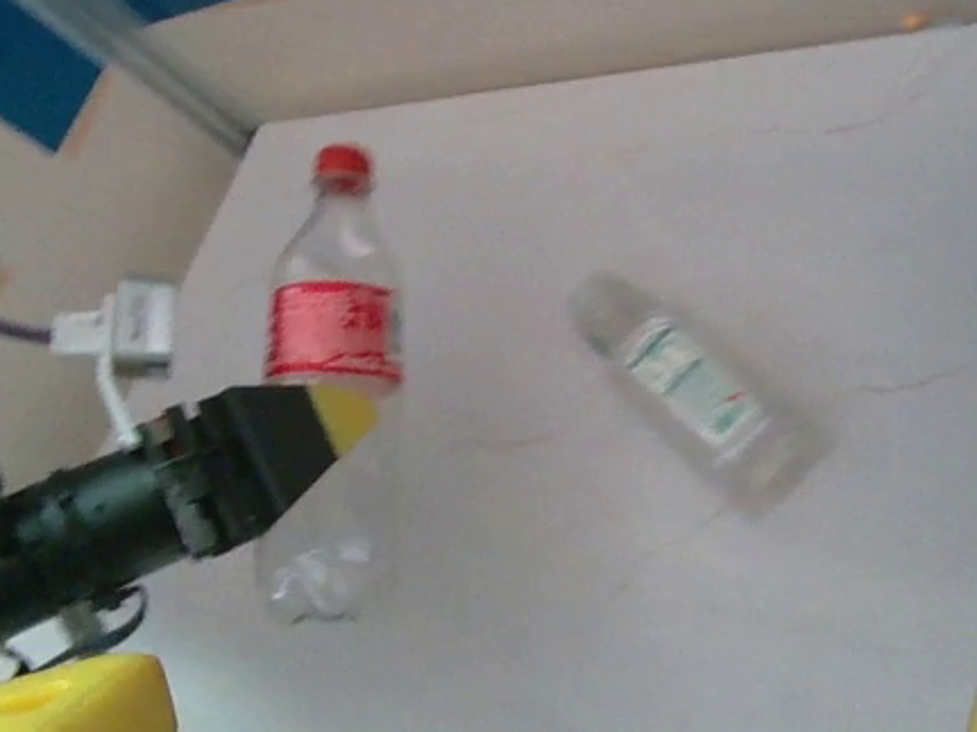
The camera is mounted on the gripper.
Viewed in portrait after a clockwise quarter-turn, does the red-labelled bottle at [329, 327] lie toward the bottom or top?
top
If x were measured rightward from the left edge, which of the red-labelled bottle at [329, 327] and the image centre would have the higher x, the object or the centre?
the centre
